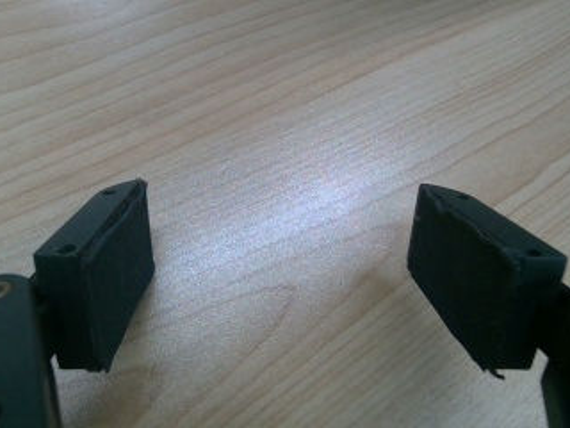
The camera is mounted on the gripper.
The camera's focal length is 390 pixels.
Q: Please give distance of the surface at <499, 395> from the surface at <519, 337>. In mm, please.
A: They're about 46 mm apart.
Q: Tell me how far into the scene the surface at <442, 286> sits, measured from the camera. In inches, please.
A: Its depth is about 3.3 in.
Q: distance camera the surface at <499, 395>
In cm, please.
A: It's 10.3 cm away.
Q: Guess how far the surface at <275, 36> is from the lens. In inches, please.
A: It's 5.9 in away.
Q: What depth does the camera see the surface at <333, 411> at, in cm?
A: Looks like 9.4 cm.
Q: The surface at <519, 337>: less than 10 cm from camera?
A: yes
